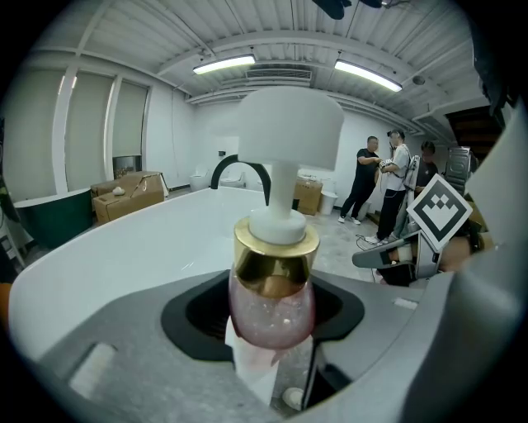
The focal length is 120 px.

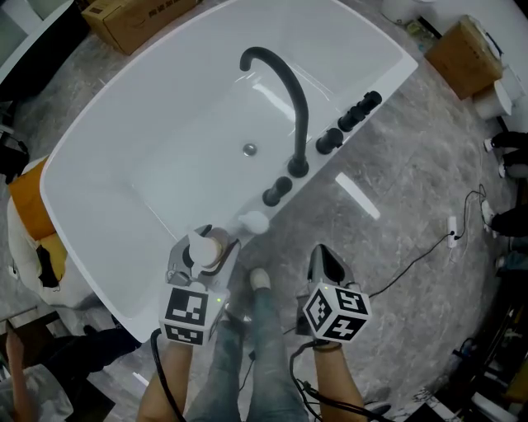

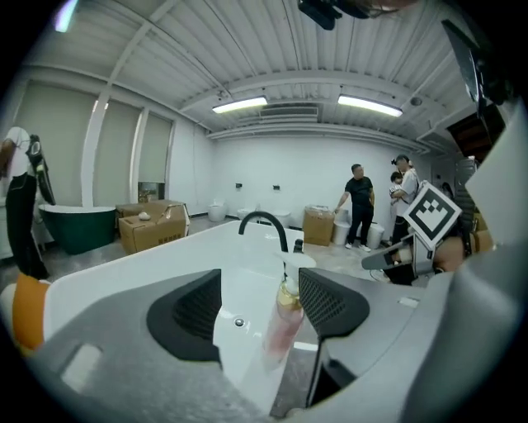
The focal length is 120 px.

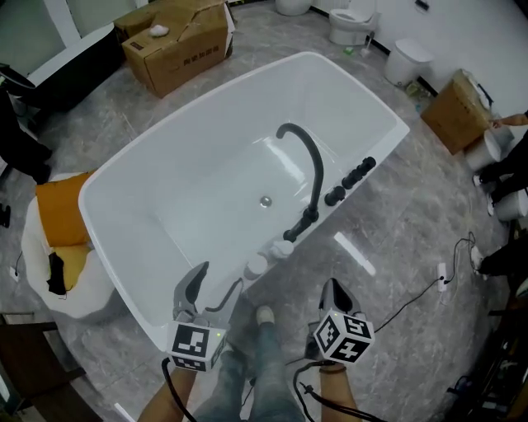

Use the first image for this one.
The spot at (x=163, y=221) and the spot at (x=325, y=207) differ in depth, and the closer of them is the spot at (x=163, y=221).
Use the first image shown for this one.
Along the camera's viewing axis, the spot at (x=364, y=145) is 2.37m out.
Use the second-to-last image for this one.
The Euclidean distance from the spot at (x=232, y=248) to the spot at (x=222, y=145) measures 3.70m.
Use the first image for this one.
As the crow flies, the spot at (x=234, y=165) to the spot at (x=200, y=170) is 1.00m.
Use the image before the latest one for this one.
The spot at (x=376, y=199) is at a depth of 2.56m.
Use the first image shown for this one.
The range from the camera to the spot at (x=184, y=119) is 2.72m.
